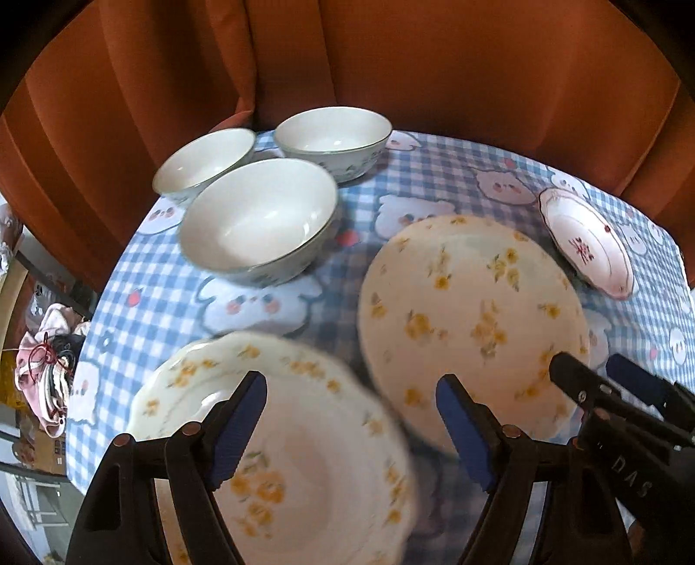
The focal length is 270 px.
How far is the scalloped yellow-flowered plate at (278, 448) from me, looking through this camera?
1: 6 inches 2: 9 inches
1
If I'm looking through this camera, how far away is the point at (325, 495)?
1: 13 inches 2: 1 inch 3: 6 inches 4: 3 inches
3
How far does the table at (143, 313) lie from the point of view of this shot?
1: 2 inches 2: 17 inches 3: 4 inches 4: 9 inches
4
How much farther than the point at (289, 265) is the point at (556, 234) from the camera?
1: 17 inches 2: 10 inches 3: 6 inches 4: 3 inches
4
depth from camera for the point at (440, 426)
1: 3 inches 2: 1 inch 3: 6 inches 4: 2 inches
3
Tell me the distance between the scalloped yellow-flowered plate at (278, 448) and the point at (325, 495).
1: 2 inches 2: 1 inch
1
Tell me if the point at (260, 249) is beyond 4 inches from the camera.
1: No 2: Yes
2
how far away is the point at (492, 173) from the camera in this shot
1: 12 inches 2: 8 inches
1
